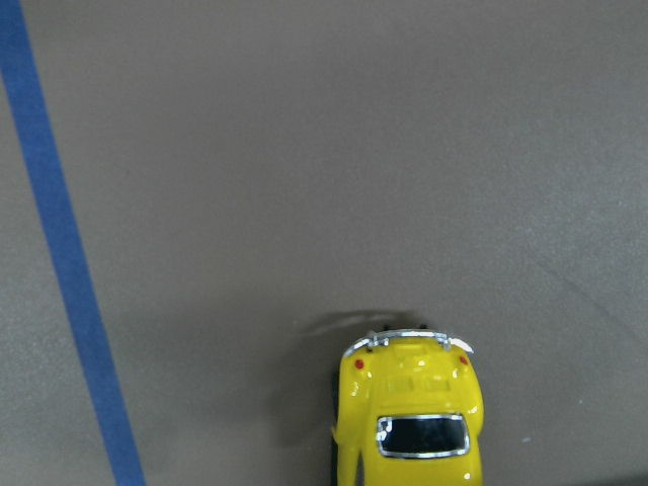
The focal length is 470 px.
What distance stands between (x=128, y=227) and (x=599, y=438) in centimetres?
19.2

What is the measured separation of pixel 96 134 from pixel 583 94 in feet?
0.518

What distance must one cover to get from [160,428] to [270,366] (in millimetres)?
46

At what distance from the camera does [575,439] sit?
0.180 metres

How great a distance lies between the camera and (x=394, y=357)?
0.467ft

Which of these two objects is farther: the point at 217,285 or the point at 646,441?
the point at 646,441

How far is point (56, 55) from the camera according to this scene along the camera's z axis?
0.141 m

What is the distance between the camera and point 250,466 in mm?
174

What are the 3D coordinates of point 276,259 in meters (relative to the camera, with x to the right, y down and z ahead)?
(-0.016, 0.006, 0.158)

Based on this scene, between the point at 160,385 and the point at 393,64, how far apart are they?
0.135 metres

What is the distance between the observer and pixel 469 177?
157 millimetres

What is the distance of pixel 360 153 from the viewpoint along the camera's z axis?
153 millimetres

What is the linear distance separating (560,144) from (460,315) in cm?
6.7

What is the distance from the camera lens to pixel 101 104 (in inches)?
5.71

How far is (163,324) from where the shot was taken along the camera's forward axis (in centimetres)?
16.1

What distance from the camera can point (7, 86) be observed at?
0.467 ft

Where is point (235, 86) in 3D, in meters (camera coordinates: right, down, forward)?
(-0.028, -0.048, 0.146)

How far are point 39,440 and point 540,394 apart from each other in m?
0.184

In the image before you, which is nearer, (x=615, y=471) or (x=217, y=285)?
(x=217, y=285)

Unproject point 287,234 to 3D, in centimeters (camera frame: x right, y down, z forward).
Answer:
(-1.2, -0.2, 15.7)
